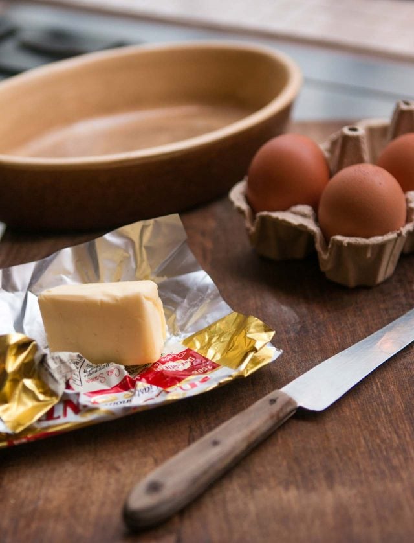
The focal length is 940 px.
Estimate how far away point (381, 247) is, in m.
0.502
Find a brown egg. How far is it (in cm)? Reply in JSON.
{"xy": [361, 203], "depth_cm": 49.3}
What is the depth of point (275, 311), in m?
0.510
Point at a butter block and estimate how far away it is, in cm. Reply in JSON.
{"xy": [105, 321], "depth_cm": 45.7}
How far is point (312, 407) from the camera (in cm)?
43.9
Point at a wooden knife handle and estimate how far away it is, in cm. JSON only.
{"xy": [204, 461], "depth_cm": 40.0}
